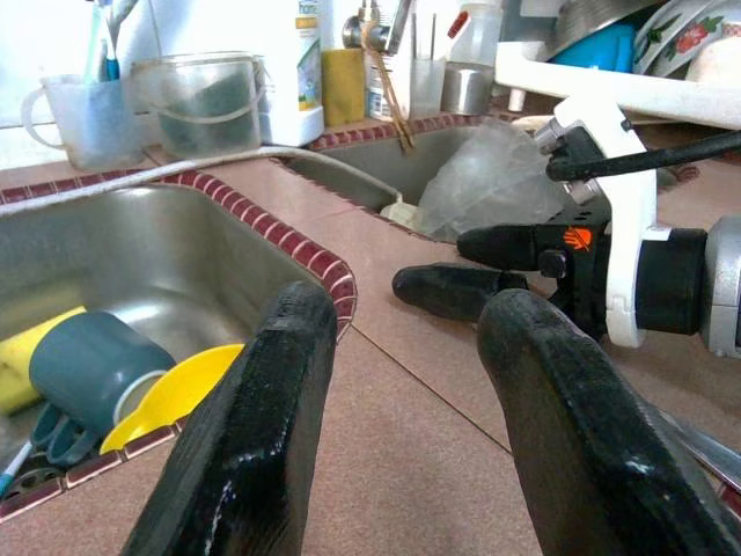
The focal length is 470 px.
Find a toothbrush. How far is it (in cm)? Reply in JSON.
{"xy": [12, 469], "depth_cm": 34.0}
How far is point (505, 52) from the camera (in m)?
0.698
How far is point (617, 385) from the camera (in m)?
0.066
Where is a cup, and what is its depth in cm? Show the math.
Position in the image: (96, 122)
Edges: (23, 123), (136, 123)
Size in pixels = 136 - 23 = 113 px
Physical size: about 10.3 cm
Distance from the camera = focal length * physical size / size in pixels = 470 * 10.3 / 113 = 42.8 cm
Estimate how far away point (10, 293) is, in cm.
40.7
